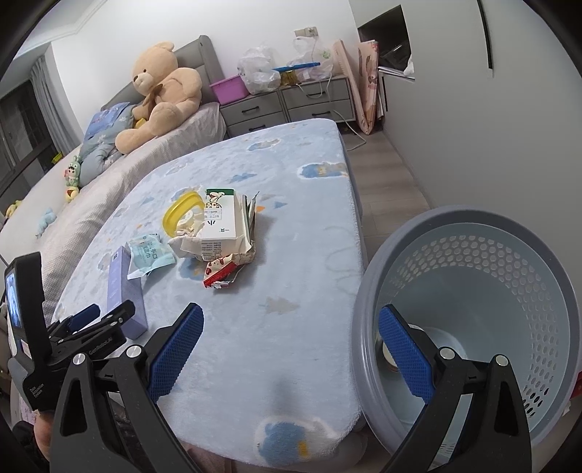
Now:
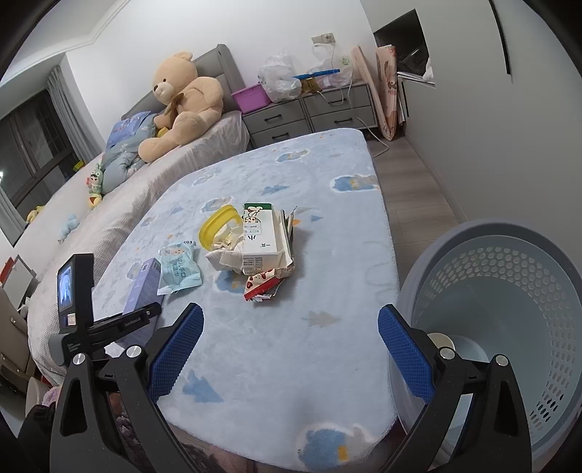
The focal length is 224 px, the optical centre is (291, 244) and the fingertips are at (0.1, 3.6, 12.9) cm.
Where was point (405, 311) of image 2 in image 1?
[365, 298]
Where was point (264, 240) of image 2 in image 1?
[223, 225]
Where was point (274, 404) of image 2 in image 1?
[230, 393]
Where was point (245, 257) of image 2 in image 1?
[203, 242]
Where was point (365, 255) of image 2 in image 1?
[327, 241]
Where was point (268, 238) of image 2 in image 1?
[228, 223]
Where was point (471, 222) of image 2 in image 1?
[441, 208]
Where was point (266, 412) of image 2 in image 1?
[223, 402]
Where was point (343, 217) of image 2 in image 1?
[307, 203]
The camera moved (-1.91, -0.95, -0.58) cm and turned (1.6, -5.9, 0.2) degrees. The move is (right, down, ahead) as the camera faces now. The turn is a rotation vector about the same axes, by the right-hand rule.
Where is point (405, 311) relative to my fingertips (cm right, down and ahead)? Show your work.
Same point in image 1: (365, 298)
Lens distortion: too large to triangulate
Depth by eye ≈ 15.7 cm
Right of the camera ≈ 9.1 cm
Down from the camera ≈ 5.4 cm
From the fingertips = (right, down, depth) - fingertips = (9.1, 5.4, 15.7) - (0.1, 3.6, 12.9) = (9.0, 1.8, 2.8) cm
Is that point where the fingertips would close? no
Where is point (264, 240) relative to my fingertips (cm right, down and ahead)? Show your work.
Same point in image 1: (223, 225)
Lens distortion: too large to triangulate
Depth by eye ≈ 24.1 cm
Right of the camera = (x - centre x) · depth / focal length = (264 - 291) · 24.1 / 224 = -2.9 cm
Down from the camera = (y - centre y) · depth / focal length = (240 - 244) · 24.1 / 224 = -0.4 cm
From the fingertips = (right, down, depth) - fingertips = (-2.9, -0.4, 24.1) - (0.1, 3.6, 12.9) = (-3.0, -4.0, 11.2) cm
Is that point where the fingertips would close? no
